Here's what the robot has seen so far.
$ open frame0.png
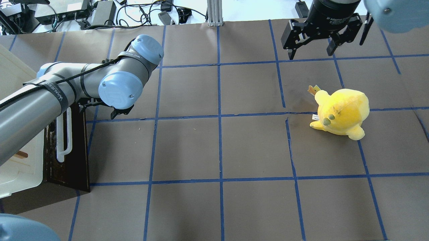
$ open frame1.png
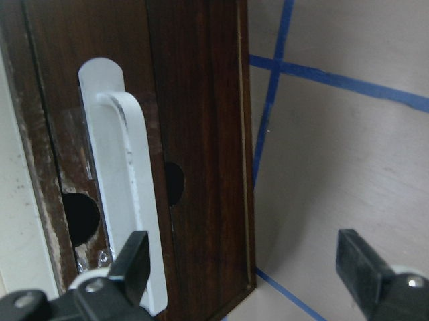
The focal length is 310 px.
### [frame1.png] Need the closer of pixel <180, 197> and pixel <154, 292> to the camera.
pixel <154, 292>

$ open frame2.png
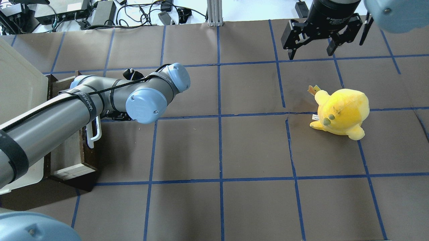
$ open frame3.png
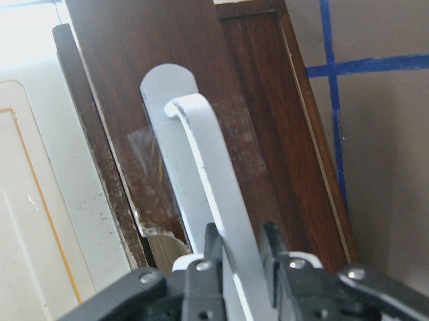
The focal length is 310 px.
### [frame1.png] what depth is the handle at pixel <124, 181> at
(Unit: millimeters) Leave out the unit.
214

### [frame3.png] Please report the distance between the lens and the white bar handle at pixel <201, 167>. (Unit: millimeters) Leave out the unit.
136

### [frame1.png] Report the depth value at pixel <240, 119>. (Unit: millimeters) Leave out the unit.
309

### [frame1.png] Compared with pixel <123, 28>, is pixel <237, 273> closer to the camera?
no

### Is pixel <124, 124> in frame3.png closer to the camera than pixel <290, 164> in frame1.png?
yes

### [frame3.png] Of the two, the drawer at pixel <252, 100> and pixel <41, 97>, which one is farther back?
drawer at pixel <252, 100>

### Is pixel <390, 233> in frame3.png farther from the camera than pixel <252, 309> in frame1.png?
no

